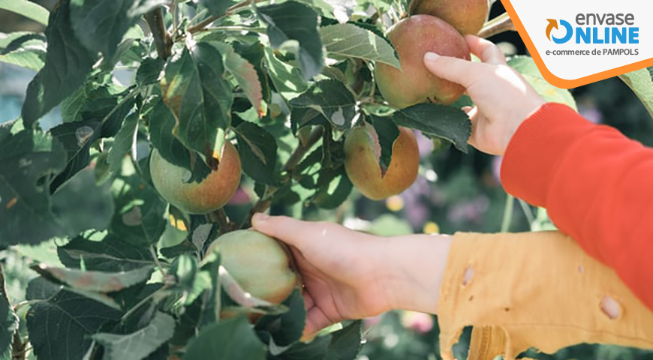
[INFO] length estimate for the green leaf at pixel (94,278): 8.5 cm
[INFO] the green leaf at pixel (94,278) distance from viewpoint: 90.6 cm
